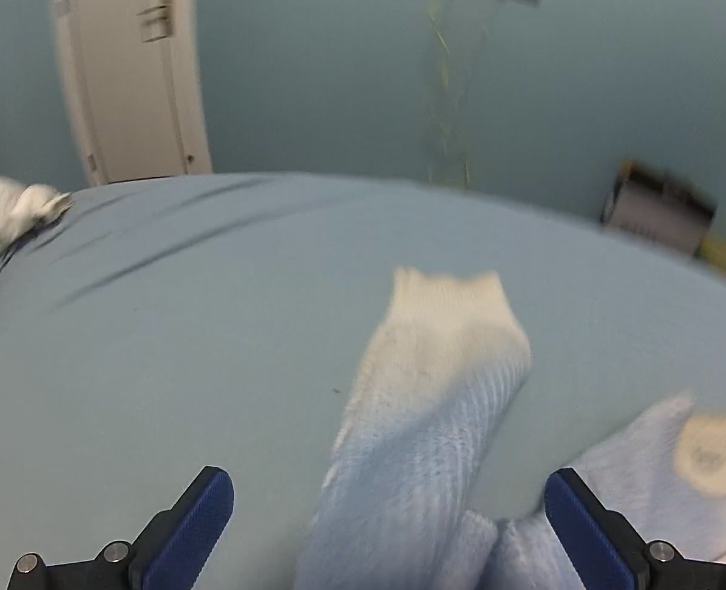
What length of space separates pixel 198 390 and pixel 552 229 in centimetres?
51.7

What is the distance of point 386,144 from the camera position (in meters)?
1.417

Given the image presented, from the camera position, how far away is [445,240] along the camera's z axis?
48.0 cm

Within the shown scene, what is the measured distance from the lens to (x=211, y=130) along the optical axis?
148.8cm

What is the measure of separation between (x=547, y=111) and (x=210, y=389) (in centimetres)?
142.8

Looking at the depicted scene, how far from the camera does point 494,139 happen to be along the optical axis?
1296 millimetres

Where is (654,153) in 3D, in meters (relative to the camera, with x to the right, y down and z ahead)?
(1.160, -0.643, 1.097)

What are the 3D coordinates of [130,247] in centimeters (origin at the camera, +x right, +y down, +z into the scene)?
(-35.7, -8.4, 48.9)

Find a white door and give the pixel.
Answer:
[128,61]

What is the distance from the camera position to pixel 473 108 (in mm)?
1243

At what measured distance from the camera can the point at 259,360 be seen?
349 mm

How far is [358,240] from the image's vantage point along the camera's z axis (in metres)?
0.486

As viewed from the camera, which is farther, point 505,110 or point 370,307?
point 505,110

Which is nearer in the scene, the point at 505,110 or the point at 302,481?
the point at 302,481

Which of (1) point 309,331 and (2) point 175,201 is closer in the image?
(1) point 309,331

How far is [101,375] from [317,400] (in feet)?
0.819

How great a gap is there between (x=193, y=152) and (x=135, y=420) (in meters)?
1.503

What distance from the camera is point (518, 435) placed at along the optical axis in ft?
0.895
